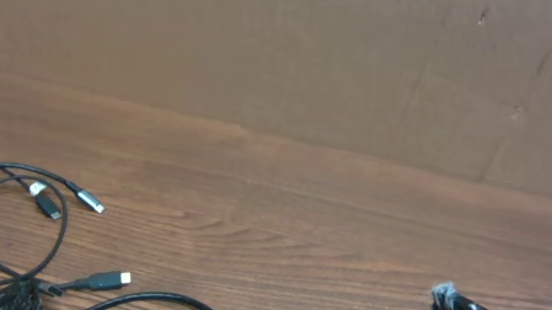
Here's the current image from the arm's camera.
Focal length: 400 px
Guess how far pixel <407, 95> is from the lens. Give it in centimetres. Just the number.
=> 59.9
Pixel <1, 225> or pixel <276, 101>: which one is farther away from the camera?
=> pixel <276, 101>
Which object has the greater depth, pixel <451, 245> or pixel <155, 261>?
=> pixel <451, 245>
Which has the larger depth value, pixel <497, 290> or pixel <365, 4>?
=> pixel <365, 4>
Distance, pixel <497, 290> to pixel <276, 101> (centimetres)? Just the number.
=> 37.3
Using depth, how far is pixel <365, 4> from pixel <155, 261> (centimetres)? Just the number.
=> 42.9
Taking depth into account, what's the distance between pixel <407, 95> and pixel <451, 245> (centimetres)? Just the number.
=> 23.3
